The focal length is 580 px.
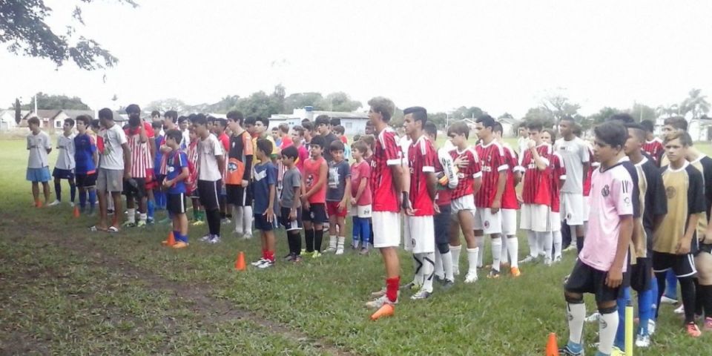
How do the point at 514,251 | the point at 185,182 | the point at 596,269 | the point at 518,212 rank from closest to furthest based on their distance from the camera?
the point at 596,269
the point at 514,251
the point at 185,182
the point at 518,212

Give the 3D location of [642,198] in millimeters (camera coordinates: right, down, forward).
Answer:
(2426, 173, 4902)

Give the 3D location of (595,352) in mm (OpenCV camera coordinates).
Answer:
(2090, 1526, 5062)

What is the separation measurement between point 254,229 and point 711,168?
25.8 feet

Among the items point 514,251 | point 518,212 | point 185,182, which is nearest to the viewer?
point 514,251

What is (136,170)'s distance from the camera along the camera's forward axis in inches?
443

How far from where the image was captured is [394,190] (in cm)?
625

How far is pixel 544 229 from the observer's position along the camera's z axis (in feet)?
26.8

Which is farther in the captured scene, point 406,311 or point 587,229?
point 406,311

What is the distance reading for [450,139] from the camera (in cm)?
770

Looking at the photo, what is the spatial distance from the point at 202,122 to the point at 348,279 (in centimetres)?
411

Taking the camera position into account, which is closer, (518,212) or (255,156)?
(255,156)

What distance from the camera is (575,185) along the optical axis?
28.0ft

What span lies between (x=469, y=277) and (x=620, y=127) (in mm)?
3389

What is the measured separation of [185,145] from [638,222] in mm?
10032

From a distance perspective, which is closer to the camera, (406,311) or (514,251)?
(406,311)

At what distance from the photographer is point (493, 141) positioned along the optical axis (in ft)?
25.8

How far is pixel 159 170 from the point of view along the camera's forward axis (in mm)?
11617

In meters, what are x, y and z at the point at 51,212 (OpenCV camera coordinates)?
(-6.75, 0.76, 12.84)

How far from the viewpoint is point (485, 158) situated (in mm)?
7875

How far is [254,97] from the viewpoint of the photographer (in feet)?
221

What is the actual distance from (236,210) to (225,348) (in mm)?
5512

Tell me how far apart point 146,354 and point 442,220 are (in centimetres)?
362
